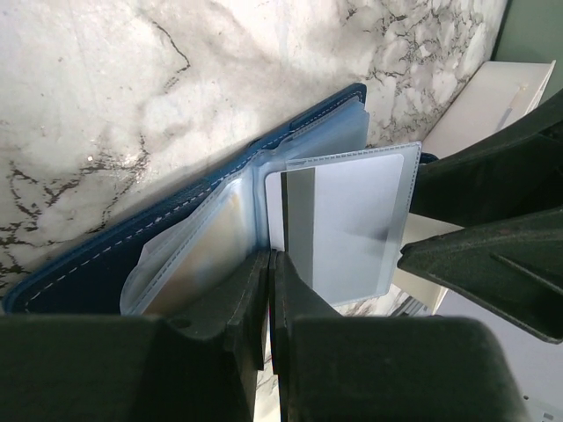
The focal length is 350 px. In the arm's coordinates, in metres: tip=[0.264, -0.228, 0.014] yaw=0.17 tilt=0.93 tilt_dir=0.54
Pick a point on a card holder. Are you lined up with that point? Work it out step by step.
Card holder: pixel (83, 281)
Where the gripper would land, going straight down: (257, 252)
Error right in the picture ≈ -0.068 m
Error up in the picture ≈ 0.036 m (measured in the arm's xy plane; from this camera angle, the point appears below the landing spot)
Picture right, in the arm's axes = (cos(yaw), sin(yaw)) = (cos(0.17), sin(0.17)) = (0.986, 0.169)
Picture up, in the arm's axes = (-sin(yaw), cos(yaw)) = (-0.169, 0.986)
Move = error right × picture right + error up × picture up = -0.068 × (0.986, 0.169) + 0.036 × (-0.169, 0.986) = (-0.073, 0.024) m
Target = tip + move = (0.264, -0.228) + (-0.073, 0.024) = (0.191, -0.204) m
Distance to move = √((-0.073)² + 0.024²) = 0.077 m
Lined up (within 0.02 m)? 0.077 ≥ 0.02, so no
